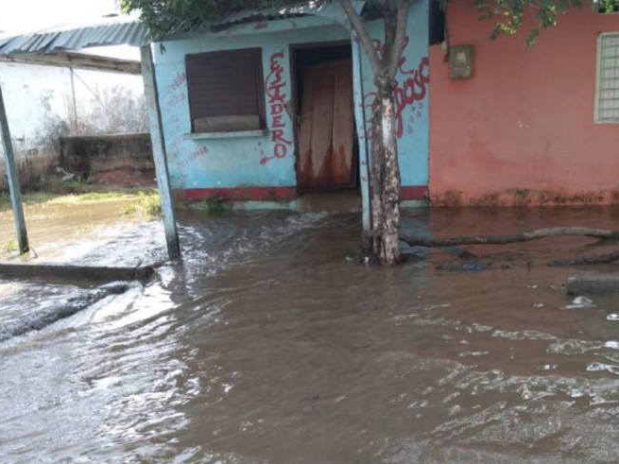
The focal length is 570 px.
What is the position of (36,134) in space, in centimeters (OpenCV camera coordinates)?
(-675, -241, 1405)

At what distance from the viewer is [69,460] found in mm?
2818

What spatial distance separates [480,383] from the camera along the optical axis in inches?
124

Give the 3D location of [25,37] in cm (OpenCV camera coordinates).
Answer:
(-320, -220, 641)

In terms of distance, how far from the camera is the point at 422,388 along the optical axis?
3168 mm

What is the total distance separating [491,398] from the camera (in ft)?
9.82

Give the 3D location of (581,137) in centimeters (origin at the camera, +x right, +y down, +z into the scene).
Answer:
(359, -125, 746)

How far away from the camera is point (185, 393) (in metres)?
3.41

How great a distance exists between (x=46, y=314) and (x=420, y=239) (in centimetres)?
360

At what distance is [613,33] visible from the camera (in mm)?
7130

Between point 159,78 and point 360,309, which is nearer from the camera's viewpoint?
point 360,309

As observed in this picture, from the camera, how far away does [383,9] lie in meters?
5.64

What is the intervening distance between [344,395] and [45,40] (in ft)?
17.5

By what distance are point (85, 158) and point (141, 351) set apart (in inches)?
471

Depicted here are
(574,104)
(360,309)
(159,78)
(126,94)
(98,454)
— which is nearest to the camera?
(98,454)

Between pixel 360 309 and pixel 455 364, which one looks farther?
pixel 360 309

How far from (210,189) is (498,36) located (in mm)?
4995

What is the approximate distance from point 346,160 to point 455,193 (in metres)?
2.05

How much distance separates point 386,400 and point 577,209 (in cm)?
550

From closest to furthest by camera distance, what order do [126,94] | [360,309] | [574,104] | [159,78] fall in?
[360,309]
[574,104]
[159,78]
[126,94]

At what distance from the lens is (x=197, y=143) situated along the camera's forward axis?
9.35 meters

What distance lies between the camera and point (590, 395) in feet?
9.62

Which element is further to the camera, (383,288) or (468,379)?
(383,288)
